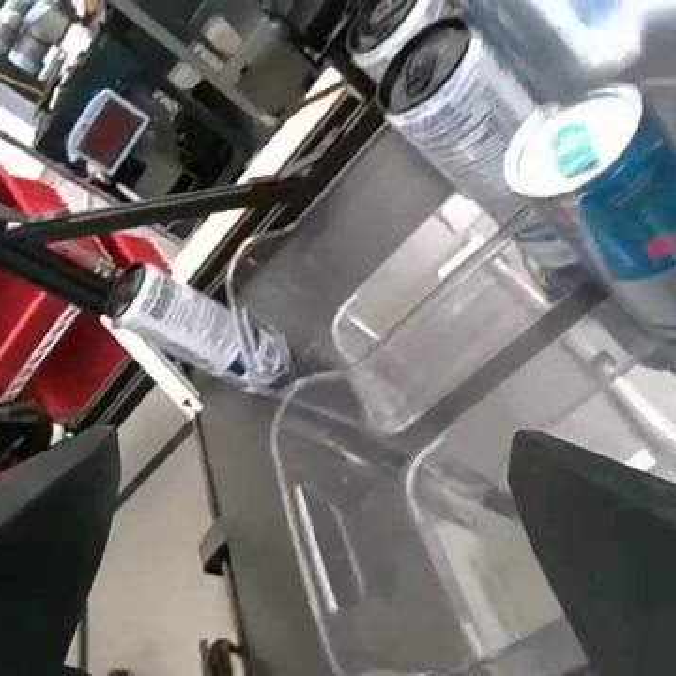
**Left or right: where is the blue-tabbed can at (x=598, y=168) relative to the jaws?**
right

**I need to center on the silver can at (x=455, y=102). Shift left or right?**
right

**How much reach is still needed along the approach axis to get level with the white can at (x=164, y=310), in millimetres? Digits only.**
366

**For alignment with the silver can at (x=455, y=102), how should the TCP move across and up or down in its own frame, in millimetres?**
80 to the right and 61 up

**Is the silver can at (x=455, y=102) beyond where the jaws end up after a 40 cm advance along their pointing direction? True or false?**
false

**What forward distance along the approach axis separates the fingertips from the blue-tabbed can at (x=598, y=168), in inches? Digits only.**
5.2

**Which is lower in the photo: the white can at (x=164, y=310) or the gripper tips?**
the gripper tips

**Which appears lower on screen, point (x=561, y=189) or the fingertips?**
the fingertips

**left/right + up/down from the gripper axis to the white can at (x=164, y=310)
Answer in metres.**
0.086 to the left and 0.091 down

